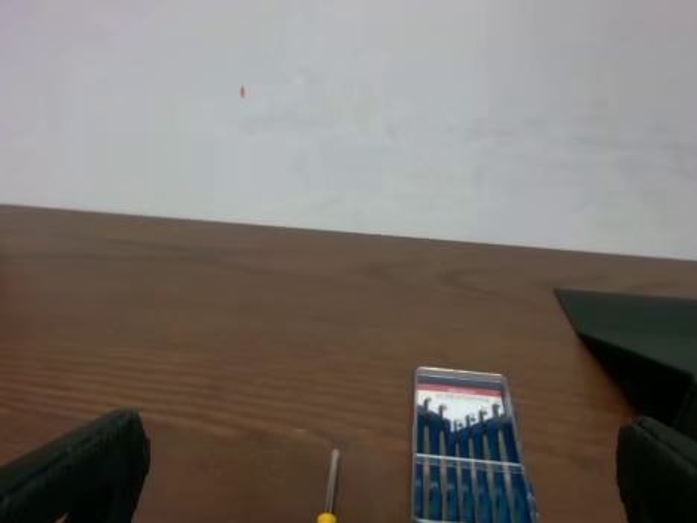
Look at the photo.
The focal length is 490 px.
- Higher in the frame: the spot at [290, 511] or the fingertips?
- In the frame, the fingertips appear higher than the spot at [290, 511].
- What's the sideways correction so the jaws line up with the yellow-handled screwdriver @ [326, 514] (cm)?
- Looks like 3.1 cm left.
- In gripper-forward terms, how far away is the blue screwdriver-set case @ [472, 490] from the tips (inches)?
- 4.9 in forward.
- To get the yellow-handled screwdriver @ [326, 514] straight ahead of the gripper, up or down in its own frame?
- Go down.
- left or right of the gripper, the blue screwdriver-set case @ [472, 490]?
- Right, I think.
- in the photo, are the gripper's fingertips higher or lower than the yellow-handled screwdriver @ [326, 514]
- The gripper's fingertips are higher in the photo.
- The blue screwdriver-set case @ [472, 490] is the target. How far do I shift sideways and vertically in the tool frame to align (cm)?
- Move 5.2 cm right and 16.8 cm down.
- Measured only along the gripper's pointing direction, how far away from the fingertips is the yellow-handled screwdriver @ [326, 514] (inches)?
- Around 4.2 in to go.
